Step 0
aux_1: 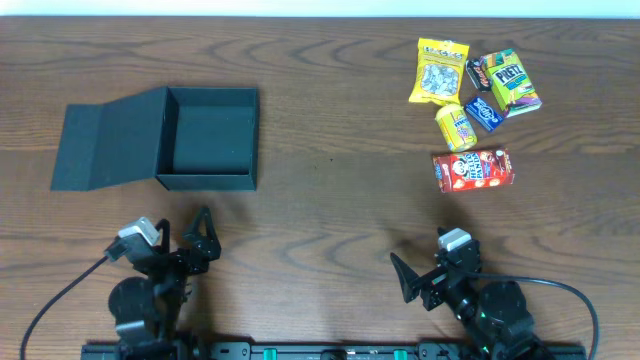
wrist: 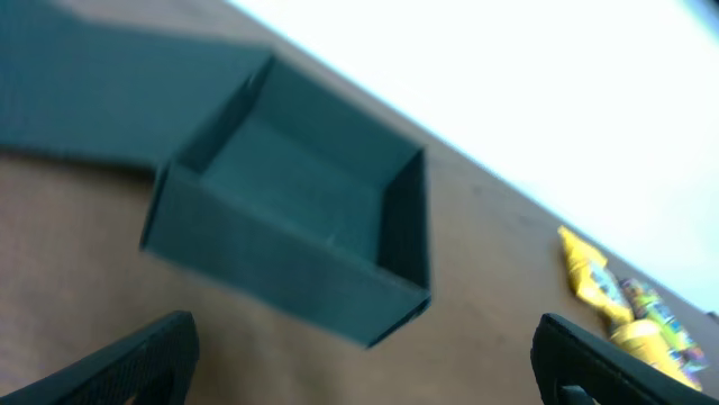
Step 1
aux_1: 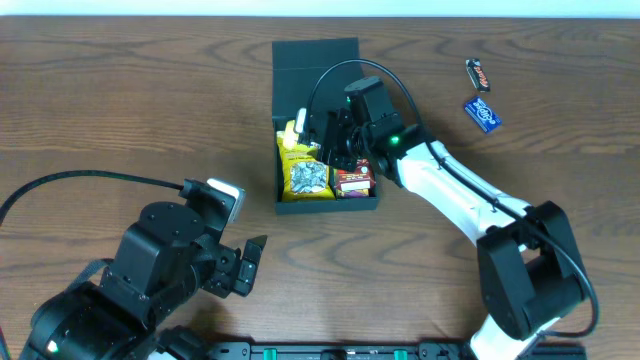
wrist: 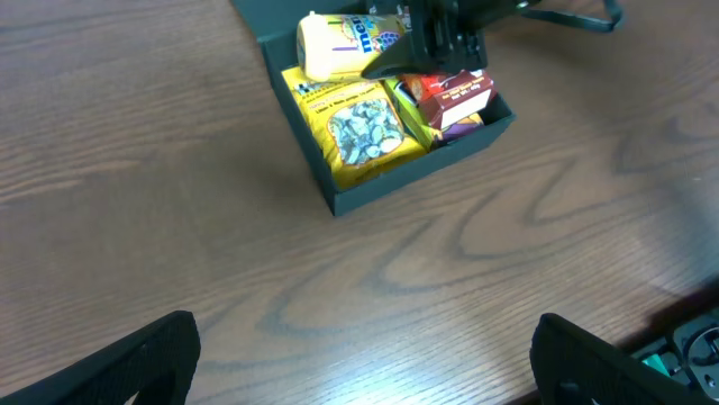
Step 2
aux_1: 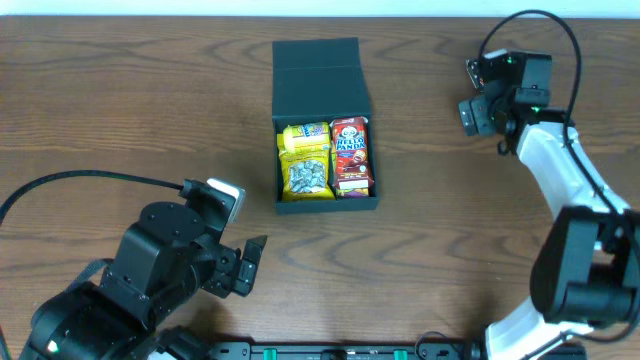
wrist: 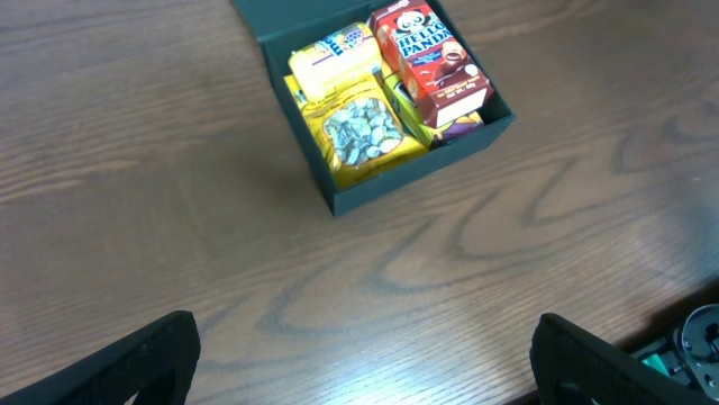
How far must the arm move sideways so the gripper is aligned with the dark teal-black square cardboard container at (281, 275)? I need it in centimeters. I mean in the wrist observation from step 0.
5.4 left
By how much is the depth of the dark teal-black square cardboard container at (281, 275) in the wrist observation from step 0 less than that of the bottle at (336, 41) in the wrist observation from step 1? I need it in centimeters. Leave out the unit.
12.1
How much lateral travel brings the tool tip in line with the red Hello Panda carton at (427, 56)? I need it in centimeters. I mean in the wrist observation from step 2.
6.3 right
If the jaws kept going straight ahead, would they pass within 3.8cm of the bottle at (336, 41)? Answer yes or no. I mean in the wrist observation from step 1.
no
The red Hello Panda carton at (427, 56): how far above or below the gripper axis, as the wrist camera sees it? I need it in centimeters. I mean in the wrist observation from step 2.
4.4 up
